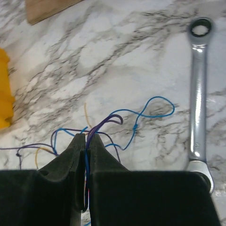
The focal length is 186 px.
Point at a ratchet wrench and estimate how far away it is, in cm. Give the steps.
Location: (198, 94)
Opposite edges: (200, 172), (200, 17)
Size in pixels = 172 - 17 = 155 px
Real size ≈ 20.2 cm
Depth = focal length * real size / size in pixels = 186 * 20.2 / 155 = 24.2 cm
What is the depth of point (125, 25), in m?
0.293
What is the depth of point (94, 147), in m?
0.109
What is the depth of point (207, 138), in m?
0.230
